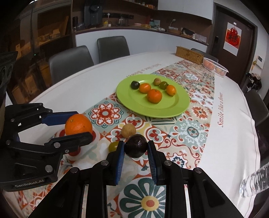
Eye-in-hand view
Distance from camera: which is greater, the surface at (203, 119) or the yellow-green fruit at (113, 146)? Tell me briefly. I'd go with the surface at (203, 119).
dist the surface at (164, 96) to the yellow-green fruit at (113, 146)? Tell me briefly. Approximately 216 mm.
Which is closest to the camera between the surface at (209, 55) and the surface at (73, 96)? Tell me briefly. The nearer one is the surface at (73, 96).
